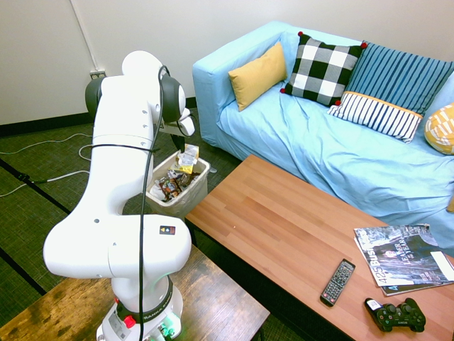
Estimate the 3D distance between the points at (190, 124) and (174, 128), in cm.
8.4
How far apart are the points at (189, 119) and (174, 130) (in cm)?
9.5
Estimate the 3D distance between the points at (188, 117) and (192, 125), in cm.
3.5
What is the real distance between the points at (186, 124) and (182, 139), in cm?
12.1
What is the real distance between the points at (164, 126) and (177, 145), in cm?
10.2
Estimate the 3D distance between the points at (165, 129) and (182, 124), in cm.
13.8
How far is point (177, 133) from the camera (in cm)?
115.4
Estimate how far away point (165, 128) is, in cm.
119.1
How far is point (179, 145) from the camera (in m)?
1.208
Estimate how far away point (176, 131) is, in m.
1.151
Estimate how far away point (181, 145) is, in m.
1.207
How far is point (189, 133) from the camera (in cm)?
111.1
